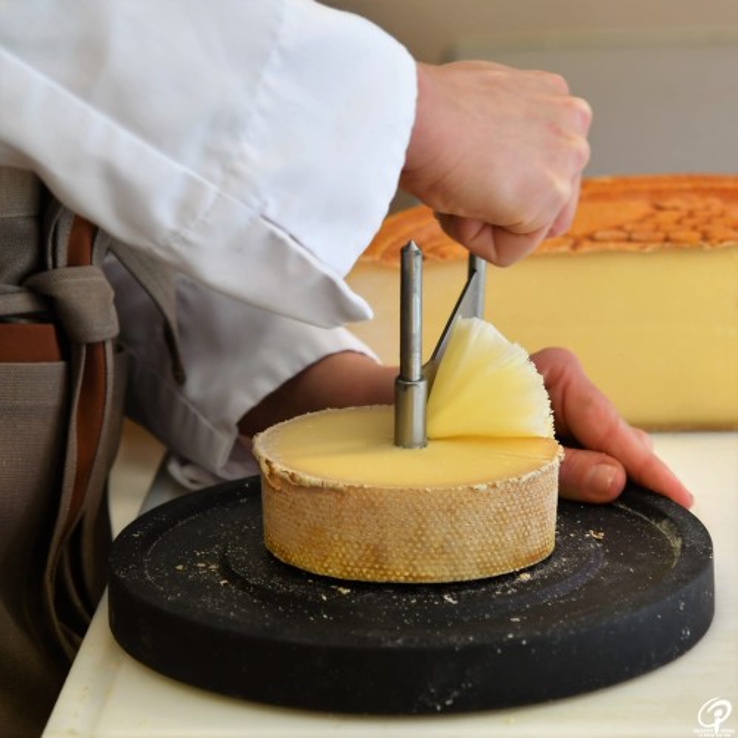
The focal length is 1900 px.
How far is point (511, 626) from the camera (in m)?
0.66
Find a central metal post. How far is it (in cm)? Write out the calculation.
Location: (411, 354)
Edge pixels: (409, 447), (411, 241)
Apparent span = sqrt((411 - 409)**2 + (447 - 241)**2) = 206 px
Physical span ~ 8.1 cm
Distance from the camera = focal length * physical span / apparent span = 1900 * 8.1 / 206 = 74.7 cm
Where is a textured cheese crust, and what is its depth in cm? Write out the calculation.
Location: (396, 515)
Edge pixels: (263, 489), (555, 512)
Apparent span = sqrt((555 - 263)**2 + (512 - 489)**2) = 293 px
Physical span ~ 10.9 cm
Distance from the camera = focal length * physical span / apparent span = 1900 * 10.9 / 293 = 70.7 cm
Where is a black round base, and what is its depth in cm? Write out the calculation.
Location: (406, 628)
Edge pixels: (109, 614), (712, 610)
Apparent span = sqrt((712 - 109)**2 + (614 - 610)**2) = 603 px
Physical span ~ 21.6 cm
Distance from the camera = focal length * physical span / apparent span = 1900 * 21.6 / 603 = 68.1 cm
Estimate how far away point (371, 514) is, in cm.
69.9
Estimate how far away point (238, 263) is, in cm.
72.1
